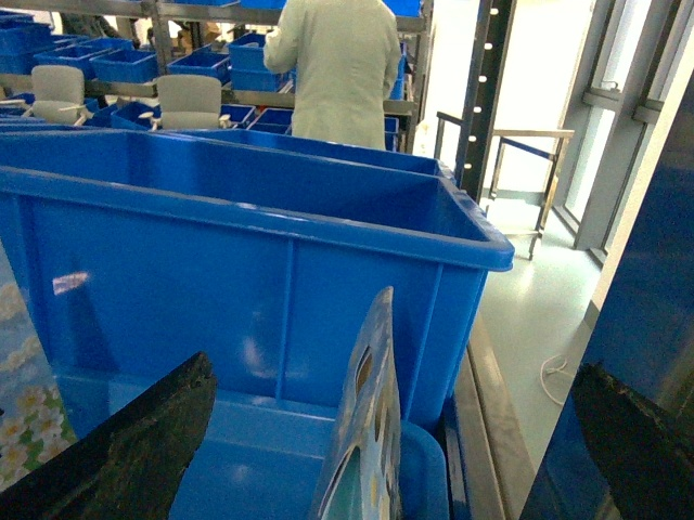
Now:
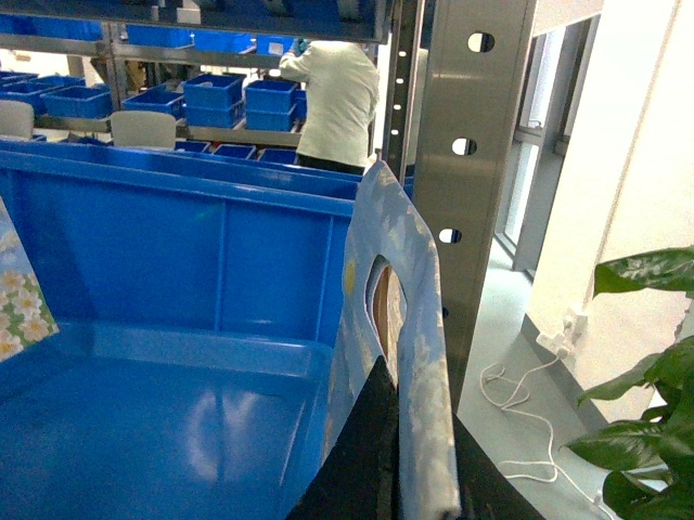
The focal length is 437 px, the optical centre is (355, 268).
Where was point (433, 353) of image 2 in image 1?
moved
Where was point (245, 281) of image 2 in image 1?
[316, 338]
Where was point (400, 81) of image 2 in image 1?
[489, 48]
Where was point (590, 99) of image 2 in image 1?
out of view
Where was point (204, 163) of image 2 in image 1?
[257, 152]
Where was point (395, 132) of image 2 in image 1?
[478, 112]
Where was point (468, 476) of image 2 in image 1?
on the gripper
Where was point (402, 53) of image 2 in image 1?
[493, 12]
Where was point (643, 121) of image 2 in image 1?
out of view
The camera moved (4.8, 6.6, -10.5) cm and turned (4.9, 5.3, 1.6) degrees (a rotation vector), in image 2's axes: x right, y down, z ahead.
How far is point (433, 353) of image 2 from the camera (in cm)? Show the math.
In image 1: it moved, so can't triangulate
Depth ≈ 7.4 cm
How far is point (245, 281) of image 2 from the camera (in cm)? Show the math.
In image 1: (316, 338)
Lens distortion: small
With the camera's turn undone = (316, 338) rotated by (-4.9, -5.3, -1.6) degrees = (276, 380)
Parallax in y = 380 - 281 = 99 px
Pixels from centre = 380 - 268 = 112 px
Depth = (focal length * move down - pixels from centre * move ahead) / parallax = (437 * 6.6 - 112 * (-10.5)) / 99 = (2884.2 - (-1176)) / 99 = 4060.2 / 99 = 41.0 cm
